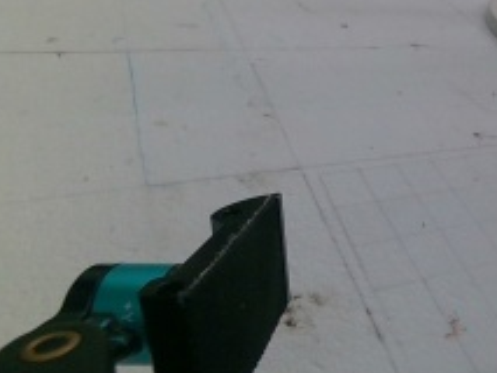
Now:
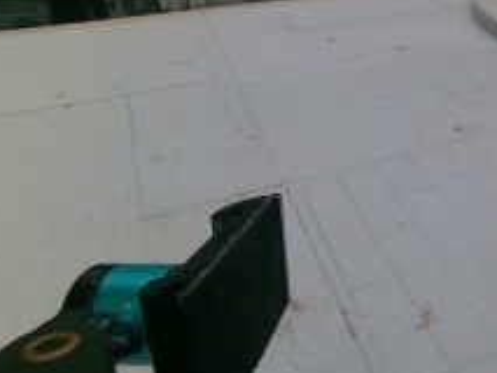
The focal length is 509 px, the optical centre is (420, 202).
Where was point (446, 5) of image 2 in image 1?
[460, 10]
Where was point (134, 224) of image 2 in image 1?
[137, 192]
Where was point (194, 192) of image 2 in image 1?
[204, 165]
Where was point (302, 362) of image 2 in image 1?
[326, 361]
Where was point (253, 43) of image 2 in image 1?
[263, 17]
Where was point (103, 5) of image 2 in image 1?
out of view
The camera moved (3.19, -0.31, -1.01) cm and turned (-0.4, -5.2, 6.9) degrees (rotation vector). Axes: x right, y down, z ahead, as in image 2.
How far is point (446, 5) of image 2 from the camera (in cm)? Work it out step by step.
Match in image 1: (460, 10)
Lens distortion: small
Without the rotation = (460, 10) rotated by (0.4, 5.2, -6.9) degrees = (483, -2)
Shift in x = 483 − 446 = 37 px
Pixels from centre = 483 − 420 = 63 px
Depth = (focal length × move right − pixels from centre × move ahead) / shift = (509 × 3.19 − 63 × (-1.01)) / 37 = (1623.71 − (-63.63)) / 37 = 1687.34 / 37 = 45.6 cm
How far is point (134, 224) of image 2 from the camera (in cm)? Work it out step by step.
Match in image 1: (137, 192)
Lens distortion: small
Without the rotation = (137, 192) rotated by (0.4, 5.2, -6.9) degrees = (195, 219)
Shift in x = 195 − 134 = 61 px
Pixels from centre = 195 − 420 = -225 px
Depth = (focal length × move right − pixels from centre × move ahead) / shift = (509 × 3.19 − (-225) × (-1.01)) / 61 = (1623.71 − 227.25) / 61 = 1396.46 / 61 = 22.9 cm
